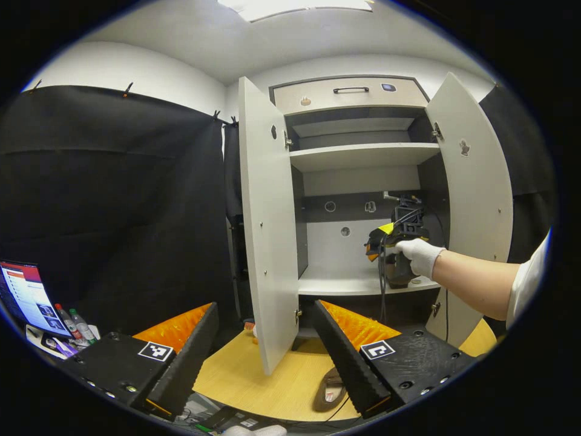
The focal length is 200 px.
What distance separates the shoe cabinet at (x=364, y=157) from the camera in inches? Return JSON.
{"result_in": 23.5}
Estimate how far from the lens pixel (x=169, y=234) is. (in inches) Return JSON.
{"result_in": 32.7}
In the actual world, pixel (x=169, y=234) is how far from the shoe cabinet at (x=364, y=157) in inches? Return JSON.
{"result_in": 37.1}
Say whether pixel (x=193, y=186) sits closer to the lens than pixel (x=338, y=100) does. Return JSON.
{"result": false}
